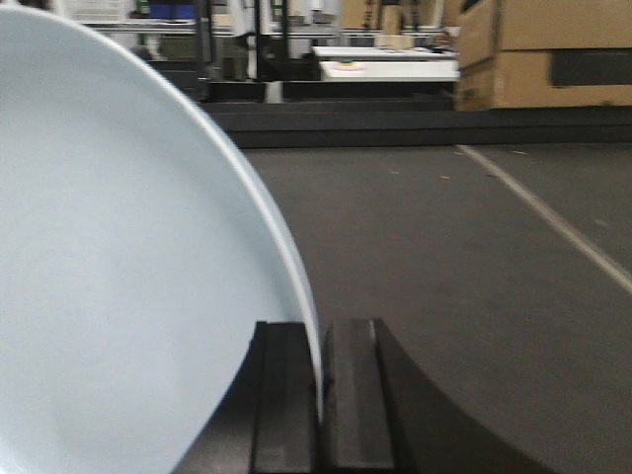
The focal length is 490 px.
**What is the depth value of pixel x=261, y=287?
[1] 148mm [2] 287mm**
1

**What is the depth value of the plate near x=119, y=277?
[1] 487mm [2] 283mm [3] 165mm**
3

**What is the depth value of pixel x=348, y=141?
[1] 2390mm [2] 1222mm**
2

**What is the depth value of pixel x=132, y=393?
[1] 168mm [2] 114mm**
1

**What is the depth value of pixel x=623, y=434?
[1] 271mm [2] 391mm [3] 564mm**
2

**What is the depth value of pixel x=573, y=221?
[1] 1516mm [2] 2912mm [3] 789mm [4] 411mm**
3

